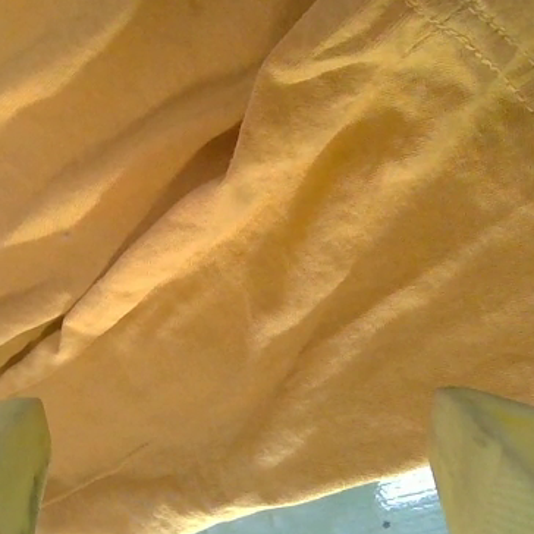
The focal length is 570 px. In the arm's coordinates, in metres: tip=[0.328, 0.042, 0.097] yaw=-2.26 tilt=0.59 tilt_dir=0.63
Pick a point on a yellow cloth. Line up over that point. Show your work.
Yellow cloth: at (254, 143)
Where the gripper would land: (395, 252)
Error right in the image ~ -0.033 m
Error up in the image ~ 0.031 m
Image right, in the arm's axes = (cos(yaw), sin(yaw)) = (cos(-2.26), sin(-2.26)) = (-0.636, -0.772)
Image up, in the arm's axes = (-sin(yaw), cos(yaw)) = (0.772, -0.636)
Move = error right * image right + error up * image up = -0.033 * (-0.636, -0.772) + 0.031 * (0.772, -0.636) = (0.045, 0.006) m
New position = tip + move = (0.328, 0.042) + (0.045, 0.006) = (0.373, 0.048) m
Length of the move = sqrt(0.045**2 + 0.006**2) = 0.045 m
Lined up before moving (within 0.02 m)? 0.045 >= 0.02, so no
